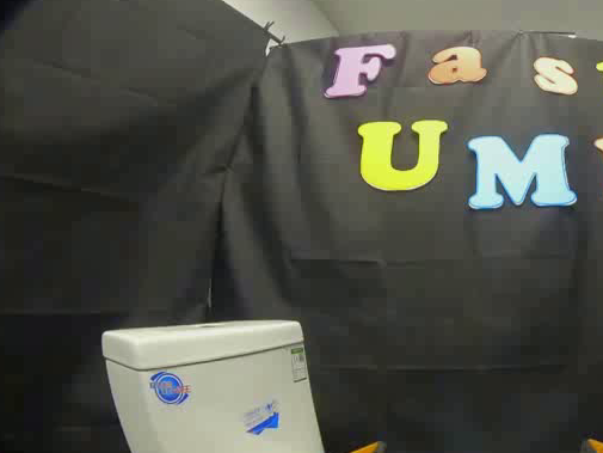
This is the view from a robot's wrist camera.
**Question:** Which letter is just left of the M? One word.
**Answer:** U

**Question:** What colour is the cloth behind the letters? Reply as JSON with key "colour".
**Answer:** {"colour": "black"}

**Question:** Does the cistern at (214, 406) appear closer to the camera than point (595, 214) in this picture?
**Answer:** yes

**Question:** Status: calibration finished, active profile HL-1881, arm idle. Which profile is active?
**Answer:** Profile HL-1881

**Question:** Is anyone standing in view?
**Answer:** No, nobody is visible.

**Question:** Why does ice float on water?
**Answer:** Ice floats because it is less dense than liquid water.

